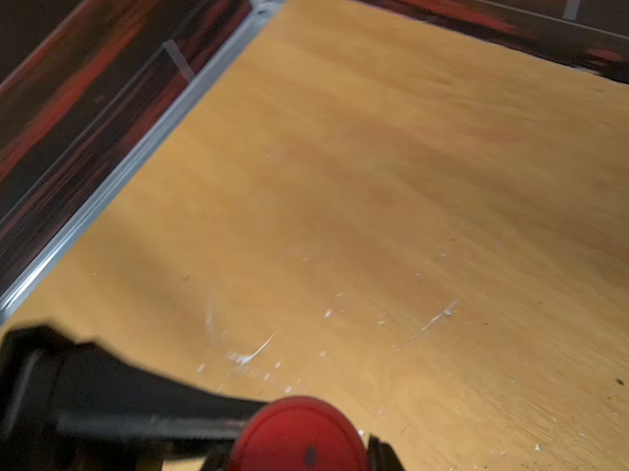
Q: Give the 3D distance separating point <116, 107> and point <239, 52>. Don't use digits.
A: Twenty-one centimetres.
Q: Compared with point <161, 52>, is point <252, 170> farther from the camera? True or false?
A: False.
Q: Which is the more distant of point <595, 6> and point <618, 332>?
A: Point <595, 6>.
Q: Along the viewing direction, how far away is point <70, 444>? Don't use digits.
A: Eleven centimetres.
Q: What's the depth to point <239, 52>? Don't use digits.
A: Fifty-nine centimetres.
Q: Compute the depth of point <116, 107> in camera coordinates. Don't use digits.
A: Sixty centimetres.
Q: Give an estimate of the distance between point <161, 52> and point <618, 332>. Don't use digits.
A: Sixty-seven centimetres.
